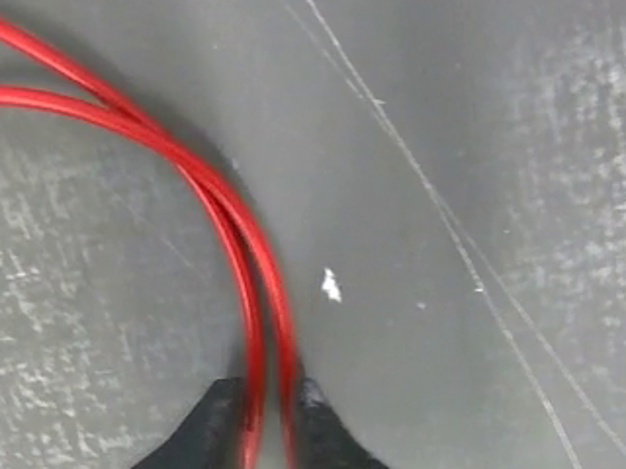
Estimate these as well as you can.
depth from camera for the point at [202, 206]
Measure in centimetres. Roughly 14.1 cm.
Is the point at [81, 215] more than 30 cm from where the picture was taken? nope
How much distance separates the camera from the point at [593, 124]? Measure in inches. Estimated at 5.4 in.
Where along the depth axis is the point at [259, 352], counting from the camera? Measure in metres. 0.147 m.
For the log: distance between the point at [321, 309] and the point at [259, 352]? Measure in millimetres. Straight line: 15 mm.
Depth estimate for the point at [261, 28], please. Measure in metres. That's 0.133 m.
